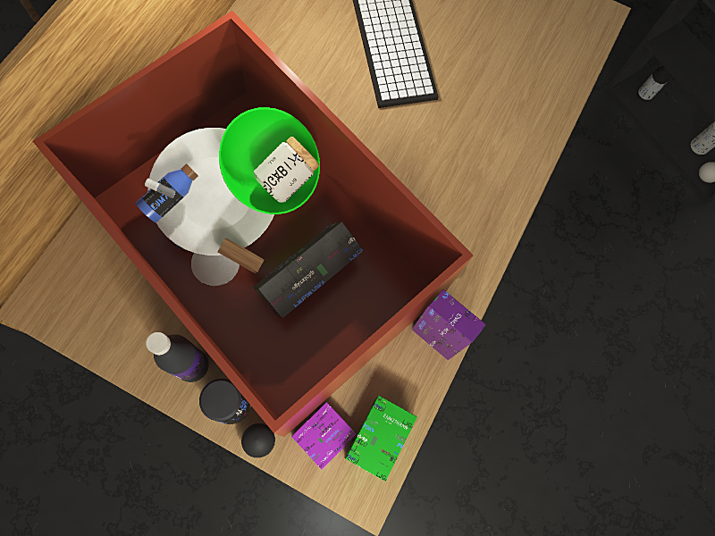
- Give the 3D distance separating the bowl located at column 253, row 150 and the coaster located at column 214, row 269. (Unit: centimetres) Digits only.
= 23.6
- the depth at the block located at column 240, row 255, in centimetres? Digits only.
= 103.2
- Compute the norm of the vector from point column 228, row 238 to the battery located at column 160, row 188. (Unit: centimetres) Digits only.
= 14.8
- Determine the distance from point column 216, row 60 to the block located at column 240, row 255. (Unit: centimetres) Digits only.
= 36.9
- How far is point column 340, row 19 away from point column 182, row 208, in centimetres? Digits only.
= 57.4
